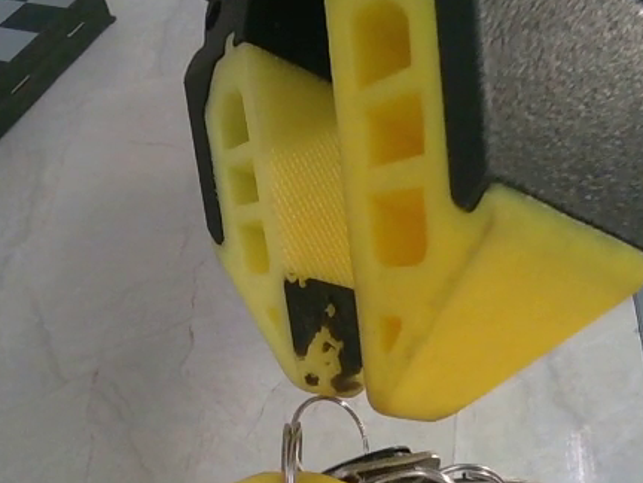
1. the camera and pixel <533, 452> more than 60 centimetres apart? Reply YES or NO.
NO
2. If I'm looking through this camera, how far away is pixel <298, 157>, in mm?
I'd say 105 millimetres.
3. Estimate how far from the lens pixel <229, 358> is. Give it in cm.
That's 30.5 centimetres.
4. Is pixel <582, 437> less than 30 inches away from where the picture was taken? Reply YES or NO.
YES
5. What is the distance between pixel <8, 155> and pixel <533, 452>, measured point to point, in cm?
They're about 39.2 centimetres apart.
